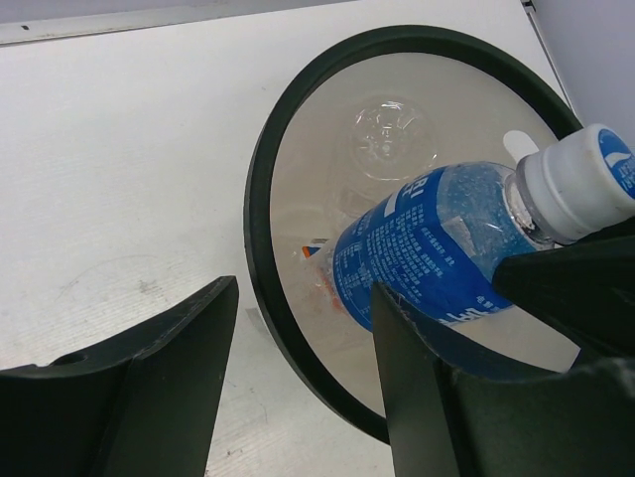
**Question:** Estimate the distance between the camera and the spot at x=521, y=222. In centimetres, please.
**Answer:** 12.5 cm

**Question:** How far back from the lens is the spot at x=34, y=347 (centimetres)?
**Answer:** 32.3 cm

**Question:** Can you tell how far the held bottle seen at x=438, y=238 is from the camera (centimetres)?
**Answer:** 13.8 cm

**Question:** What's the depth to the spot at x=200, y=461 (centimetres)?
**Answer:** 10.7 cm

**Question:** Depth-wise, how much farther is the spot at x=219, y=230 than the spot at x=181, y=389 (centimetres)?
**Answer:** 29.7 cm

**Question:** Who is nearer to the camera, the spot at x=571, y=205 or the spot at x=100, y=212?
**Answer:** The spot at x=571, y=205

